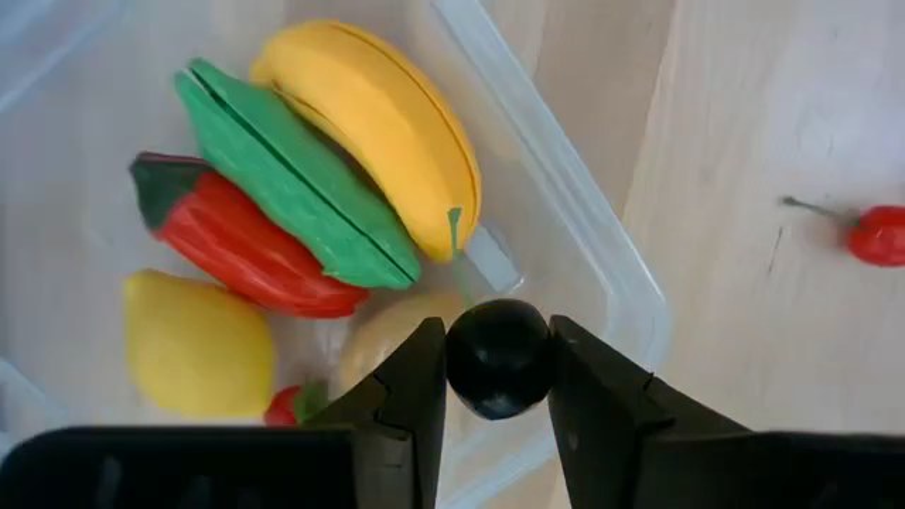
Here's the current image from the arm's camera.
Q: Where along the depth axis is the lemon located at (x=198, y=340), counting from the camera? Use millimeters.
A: 144 mm
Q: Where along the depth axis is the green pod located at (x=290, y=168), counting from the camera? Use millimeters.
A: 142 mm
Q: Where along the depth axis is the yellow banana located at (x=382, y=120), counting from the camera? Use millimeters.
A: 139 mm
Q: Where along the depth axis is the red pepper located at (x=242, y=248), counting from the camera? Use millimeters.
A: 146 mm
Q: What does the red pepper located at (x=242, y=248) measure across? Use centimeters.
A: 2.7 cm
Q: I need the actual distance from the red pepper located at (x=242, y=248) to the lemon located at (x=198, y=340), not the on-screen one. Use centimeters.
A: 3.2 cm
